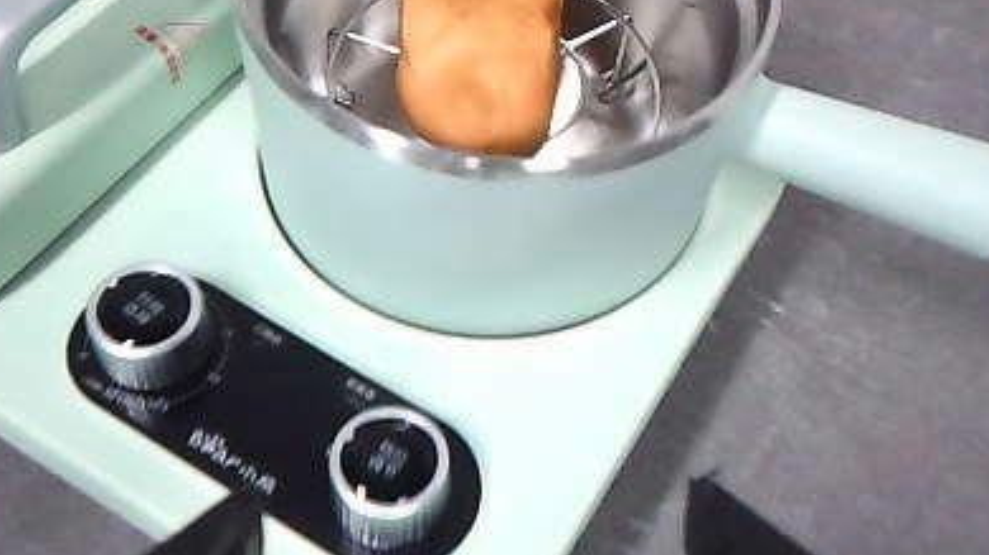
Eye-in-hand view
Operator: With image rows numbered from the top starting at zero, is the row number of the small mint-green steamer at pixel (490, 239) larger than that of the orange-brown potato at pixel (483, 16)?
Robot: Yes
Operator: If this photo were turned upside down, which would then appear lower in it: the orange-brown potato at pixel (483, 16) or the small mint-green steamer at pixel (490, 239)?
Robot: The orange-brown potato
